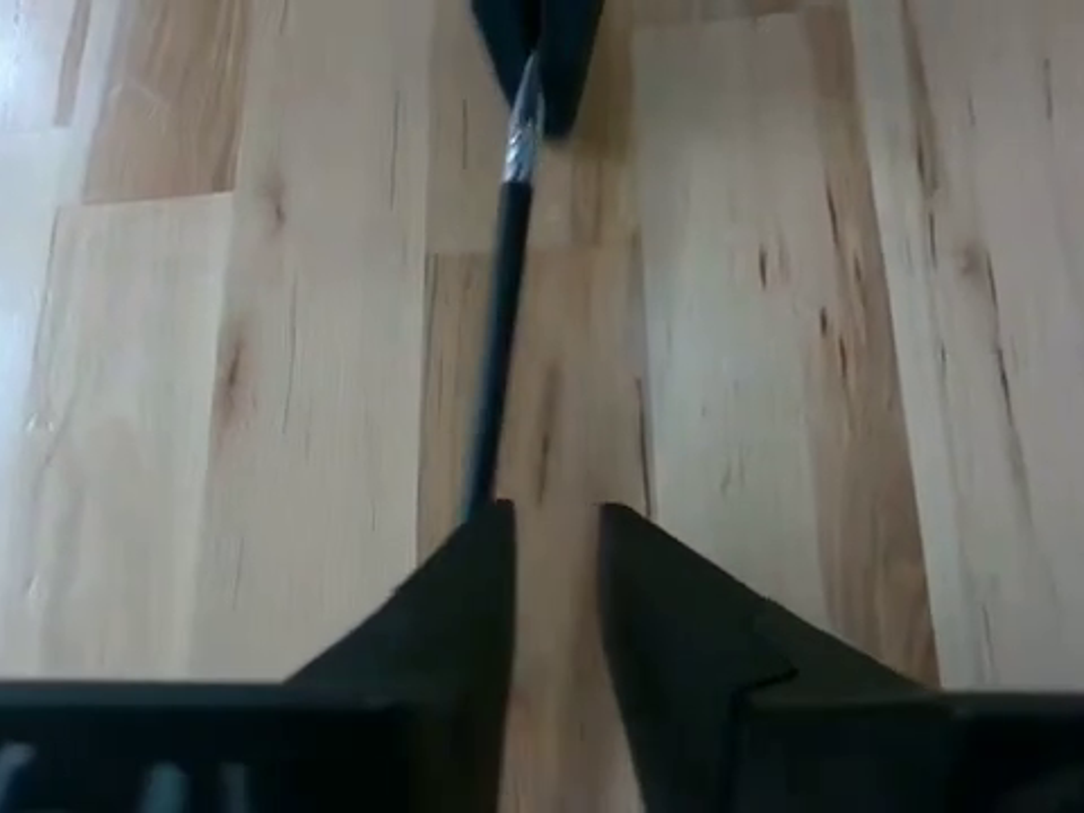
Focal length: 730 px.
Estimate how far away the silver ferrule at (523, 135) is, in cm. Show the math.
True size ≈ 2.3 cm
Edge pixels: (519, 180), (532, 57)
Size in the image = √((532 − 519)² + (180 − 57)²) = 124 px
Distance from the camera = focal length × true size ÷ size in the image = 730 × 2.3 ÷ 124 = 13.5 cm
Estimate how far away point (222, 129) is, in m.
0.165
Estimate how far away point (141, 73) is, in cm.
17.2
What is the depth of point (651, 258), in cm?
14.2
